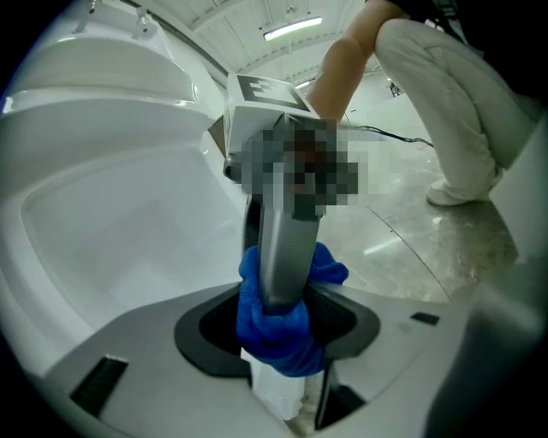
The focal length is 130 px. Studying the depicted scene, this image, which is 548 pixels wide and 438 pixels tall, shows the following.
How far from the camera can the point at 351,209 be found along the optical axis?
0.46m

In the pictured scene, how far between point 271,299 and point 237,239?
22.0 centimetres

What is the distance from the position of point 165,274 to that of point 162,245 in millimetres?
59

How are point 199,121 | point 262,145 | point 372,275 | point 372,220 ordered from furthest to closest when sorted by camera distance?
point 372,220 > point 372,275 > point 199,121 > point 262,145

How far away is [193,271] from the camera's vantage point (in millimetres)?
252

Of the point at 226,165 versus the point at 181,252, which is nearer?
the point at 226,165

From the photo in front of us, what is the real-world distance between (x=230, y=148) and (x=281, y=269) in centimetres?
12.1

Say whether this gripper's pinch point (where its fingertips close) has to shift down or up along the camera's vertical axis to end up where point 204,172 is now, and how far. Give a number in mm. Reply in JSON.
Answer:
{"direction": "up", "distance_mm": 132}

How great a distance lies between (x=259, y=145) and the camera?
0.10 metres

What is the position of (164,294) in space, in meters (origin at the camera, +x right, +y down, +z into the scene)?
(-0.208, 0.145, 0.178)

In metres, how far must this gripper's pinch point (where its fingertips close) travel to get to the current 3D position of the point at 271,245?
0.04

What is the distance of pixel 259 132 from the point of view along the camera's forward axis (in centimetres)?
10.3

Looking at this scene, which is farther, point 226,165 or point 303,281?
point 226,165

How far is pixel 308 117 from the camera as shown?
9.0 cm

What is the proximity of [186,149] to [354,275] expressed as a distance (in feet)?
1.35

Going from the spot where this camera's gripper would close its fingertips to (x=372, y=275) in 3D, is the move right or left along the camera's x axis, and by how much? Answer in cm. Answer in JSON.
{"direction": "right", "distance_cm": 19.8}

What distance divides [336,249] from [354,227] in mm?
105

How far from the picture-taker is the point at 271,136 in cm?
9.6

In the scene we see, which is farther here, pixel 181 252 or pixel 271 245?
pixel 181 252

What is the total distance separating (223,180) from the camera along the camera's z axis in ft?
0.71

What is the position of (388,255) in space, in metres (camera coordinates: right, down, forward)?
(0.260, 0.086, 0.236)

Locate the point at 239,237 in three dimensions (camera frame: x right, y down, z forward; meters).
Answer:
(-0.081, 0.044, 0.284)

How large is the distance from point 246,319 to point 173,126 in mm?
222

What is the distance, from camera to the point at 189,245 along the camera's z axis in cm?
25.5

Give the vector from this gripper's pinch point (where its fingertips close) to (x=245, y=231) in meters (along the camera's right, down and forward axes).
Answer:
(-0.040, -0.039, 0.025)

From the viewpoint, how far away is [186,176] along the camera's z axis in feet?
0.66

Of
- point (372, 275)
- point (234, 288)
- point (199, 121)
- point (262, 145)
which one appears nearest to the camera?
point (234, 288)
